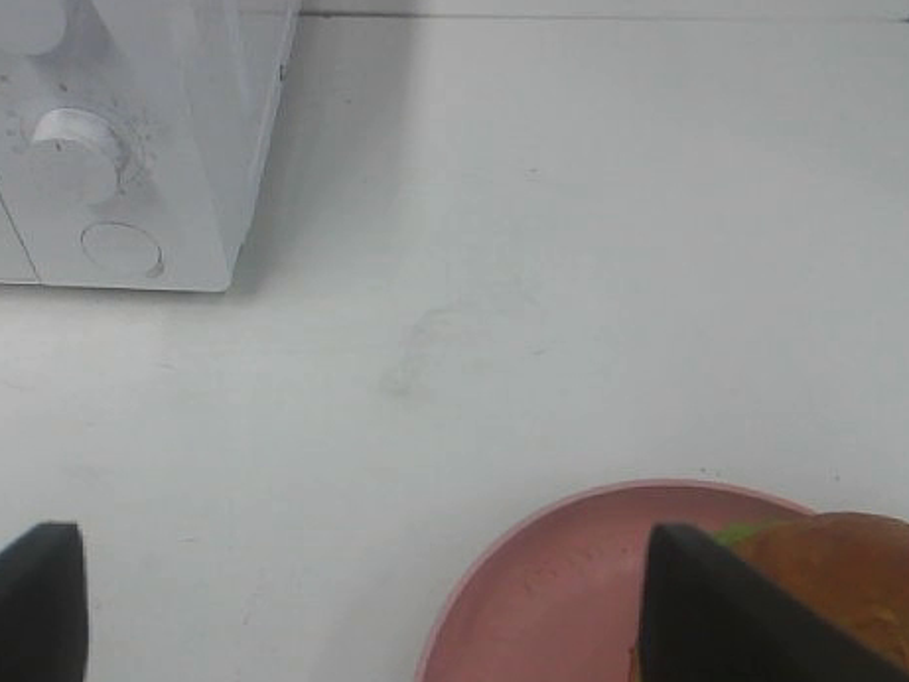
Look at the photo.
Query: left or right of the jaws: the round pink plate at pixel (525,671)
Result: right
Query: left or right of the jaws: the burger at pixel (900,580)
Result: right
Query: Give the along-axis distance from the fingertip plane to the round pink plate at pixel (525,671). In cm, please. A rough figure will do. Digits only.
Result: 19
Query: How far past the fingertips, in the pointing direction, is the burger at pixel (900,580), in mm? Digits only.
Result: 132
